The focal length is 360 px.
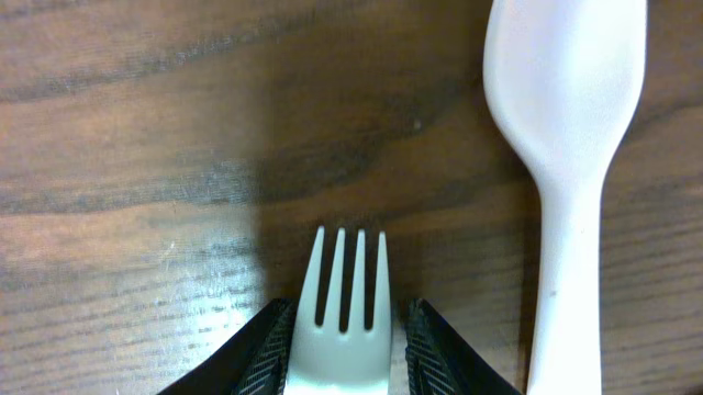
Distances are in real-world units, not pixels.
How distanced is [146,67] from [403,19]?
0.061 meters

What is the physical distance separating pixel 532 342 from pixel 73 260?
0.127 m

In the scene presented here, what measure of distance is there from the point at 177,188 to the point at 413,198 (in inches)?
2.35

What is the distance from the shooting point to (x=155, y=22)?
0.081 meters

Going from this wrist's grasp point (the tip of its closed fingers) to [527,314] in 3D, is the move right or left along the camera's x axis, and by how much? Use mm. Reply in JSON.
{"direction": "right", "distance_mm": 49}

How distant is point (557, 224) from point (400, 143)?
0.041 metres

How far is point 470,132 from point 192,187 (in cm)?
7.0

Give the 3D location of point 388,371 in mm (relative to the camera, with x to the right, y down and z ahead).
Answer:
(11, 47, 95)

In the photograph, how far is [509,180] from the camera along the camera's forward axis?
88 mm

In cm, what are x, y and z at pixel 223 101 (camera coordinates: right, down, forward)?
(-3.0, -2.3, 8.5)

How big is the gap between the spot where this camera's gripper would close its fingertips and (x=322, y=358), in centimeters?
1.0

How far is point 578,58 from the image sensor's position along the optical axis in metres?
0.071

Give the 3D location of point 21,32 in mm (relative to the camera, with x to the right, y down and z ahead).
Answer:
(-76, -38, 83)

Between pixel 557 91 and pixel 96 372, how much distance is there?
0.142 meters

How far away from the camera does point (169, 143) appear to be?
0.287 feet

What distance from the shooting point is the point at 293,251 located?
9.3cm

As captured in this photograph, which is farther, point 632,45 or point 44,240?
point 44,240

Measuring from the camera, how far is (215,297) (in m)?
0.097

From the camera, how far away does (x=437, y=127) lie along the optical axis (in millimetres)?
85

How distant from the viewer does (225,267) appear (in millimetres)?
95

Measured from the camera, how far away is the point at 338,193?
0.089 metres

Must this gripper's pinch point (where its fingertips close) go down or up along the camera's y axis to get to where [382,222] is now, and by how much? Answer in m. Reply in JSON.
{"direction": "up", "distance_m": 0.028}

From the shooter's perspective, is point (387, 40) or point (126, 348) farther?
point (126, 348)

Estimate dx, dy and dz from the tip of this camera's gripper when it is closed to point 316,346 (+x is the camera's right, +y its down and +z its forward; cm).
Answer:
(-0.8, 0.4, -0.3)
